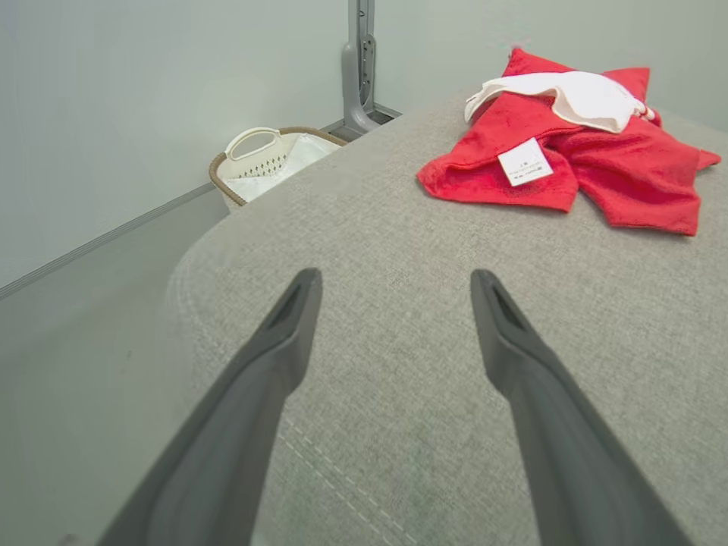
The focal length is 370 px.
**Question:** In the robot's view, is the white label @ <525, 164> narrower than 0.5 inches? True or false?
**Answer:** False.

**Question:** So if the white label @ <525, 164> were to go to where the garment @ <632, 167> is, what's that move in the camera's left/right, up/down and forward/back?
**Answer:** 2.6 inches to the right, 0.1 inches down, 0.2 inches back.

